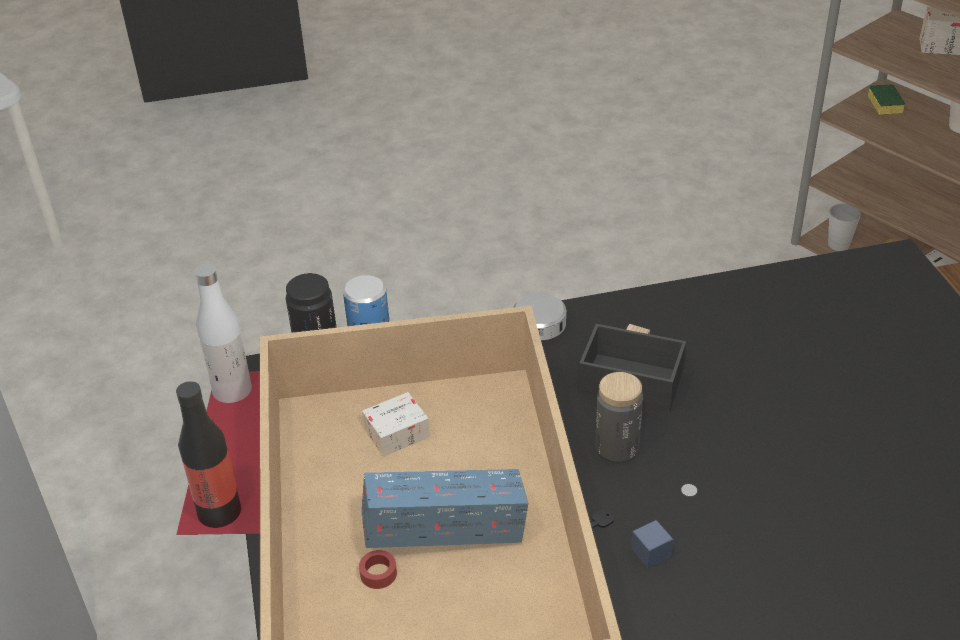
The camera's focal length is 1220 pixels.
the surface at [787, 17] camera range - 4.07 meters
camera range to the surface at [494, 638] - 1.51 meters
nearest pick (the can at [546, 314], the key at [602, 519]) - the key
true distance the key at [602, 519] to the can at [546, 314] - 0.40 meters
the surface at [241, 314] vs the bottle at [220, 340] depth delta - 1.22 meters
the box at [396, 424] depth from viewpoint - 1.74 meters
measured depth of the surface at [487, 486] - 1.59 meters
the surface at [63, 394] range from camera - 2.78 meters
